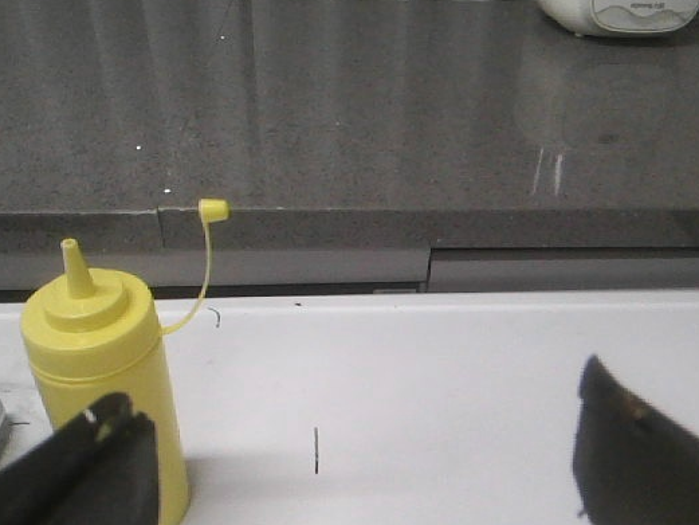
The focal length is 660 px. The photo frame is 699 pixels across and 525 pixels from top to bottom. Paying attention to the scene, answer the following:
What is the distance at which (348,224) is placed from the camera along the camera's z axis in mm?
538

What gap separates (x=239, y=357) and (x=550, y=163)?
32.9cm

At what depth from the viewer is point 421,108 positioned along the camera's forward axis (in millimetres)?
698

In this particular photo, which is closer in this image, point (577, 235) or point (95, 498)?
point (95, 498)

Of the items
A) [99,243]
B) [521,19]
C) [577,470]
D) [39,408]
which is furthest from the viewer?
[521,19]

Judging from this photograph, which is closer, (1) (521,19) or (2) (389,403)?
(2) (389,403)

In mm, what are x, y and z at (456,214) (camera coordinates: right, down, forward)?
(87, -39, 538)

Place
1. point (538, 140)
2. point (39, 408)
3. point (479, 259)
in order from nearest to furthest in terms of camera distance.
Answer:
point (39, 408) < point (479, 259) < point (538, 140)

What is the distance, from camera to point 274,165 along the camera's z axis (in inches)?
22.99

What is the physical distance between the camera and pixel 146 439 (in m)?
0.115

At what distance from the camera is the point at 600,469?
0.347 feet

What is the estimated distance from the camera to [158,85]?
0.718 metres

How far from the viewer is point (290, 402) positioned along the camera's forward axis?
0.488 metres

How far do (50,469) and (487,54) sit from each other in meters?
0.832

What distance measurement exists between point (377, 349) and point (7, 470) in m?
0.455

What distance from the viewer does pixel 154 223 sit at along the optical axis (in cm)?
52.4

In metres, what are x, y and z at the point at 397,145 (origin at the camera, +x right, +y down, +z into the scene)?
(0.046, -0.110, 0.623)

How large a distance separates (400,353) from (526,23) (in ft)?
2.046

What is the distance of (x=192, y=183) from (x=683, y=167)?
44.1cm

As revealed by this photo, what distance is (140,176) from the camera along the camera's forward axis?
22.10 inches

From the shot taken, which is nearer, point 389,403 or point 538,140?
point 389,403

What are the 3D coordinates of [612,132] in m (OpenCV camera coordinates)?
(0.263, -0.130, 0.664)

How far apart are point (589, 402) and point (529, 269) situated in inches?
19.81
